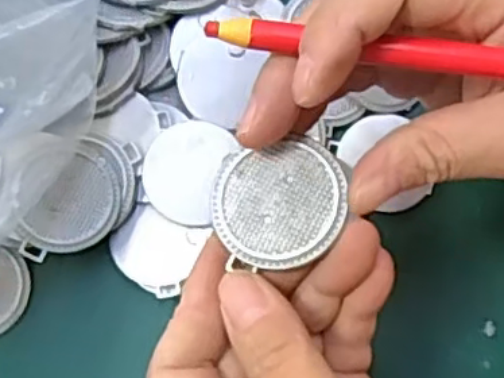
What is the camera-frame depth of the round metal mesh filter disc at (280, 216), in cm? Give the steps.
Opposite edges: (211, 207), (349, 207)
Real size across the line of sight ~ 4.1 cm
Size in pixels = 349 - 211 = 138 px
Focal length ~ 780 px
Depth = focal length * real size / size in pixels = 780 * 4.1 / 138 = 23.2 cm
